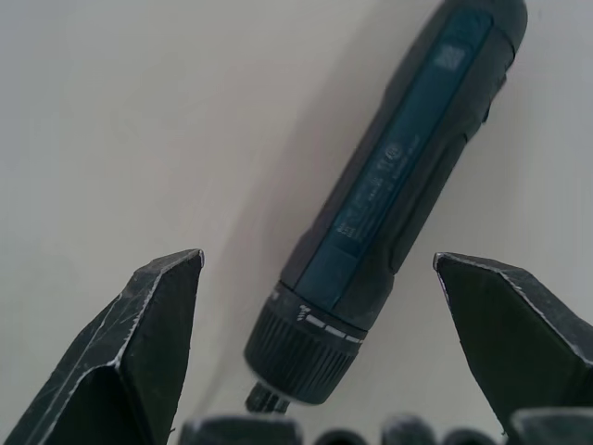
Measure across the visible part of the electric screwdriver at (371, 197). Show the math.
Physical size ≈ 3.3 cm
Edge pixels: (339, 179), (421, 224)
Apparent size = √((421 − 339)² + (224 − 179)²) = 94 px
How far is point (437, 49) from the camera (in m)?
0.13
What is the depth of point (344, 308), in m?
0.11
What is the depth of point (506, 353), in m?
0.07
